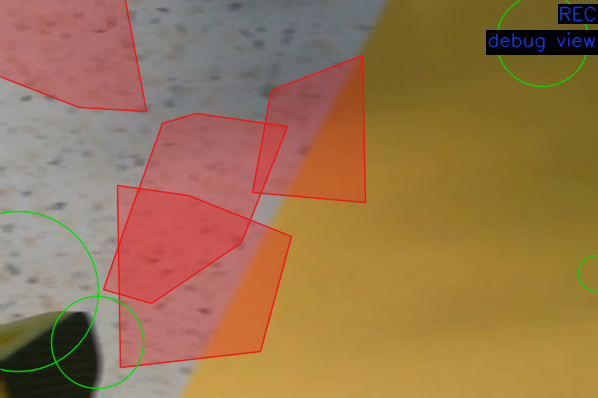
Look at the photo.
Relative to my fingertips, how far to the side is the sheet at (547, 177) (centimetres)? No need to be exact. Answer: 4 centimetres right
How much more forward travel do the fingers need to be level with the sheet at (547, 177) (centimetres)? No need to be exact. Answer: 4 centimetres
